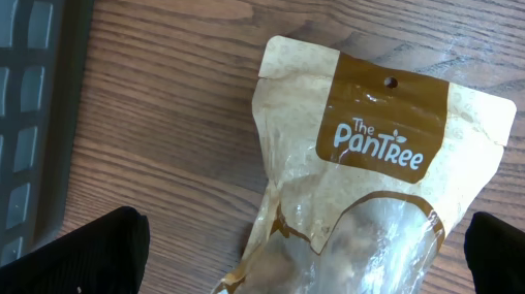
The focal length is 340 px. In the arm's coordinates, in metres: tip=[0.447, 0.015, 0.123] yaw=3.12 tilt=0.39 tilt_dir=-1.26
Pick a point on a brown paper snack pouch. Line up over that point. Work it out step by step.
Brown paper snack pouch: pixel (382, 137)
Going straight down, the gripper lands at: (323, 156)
Offset right in the image: about 0.032 m
Offset up in the image: about 0.011 m
Image right, in the arm's axes = (cos(yaw), sin(yaw)) = (cos(3.12), sin(3.12)) = (-1.000, 0.022)
Image up, in the arm's axes = (-sin(yaw), cos(yaw)) = (-0.022, -1.000)
Move = offset right * image right + offset up * image up = 0.032 * (-1.000, 0.022) + 0.011 * (-0.022, -1.000) = (-0.032, -0.010) m
Target = tip + move = (0.447, 0.015) + (-0.032, -0.010) = (0.415, 0.005) m
Distance to move = sqrt((-0.032)^2 + (-0.010)^2) = 0.034 m
Lined up before the move (within 0.02 m)? 0.034 >= 0.02, so no
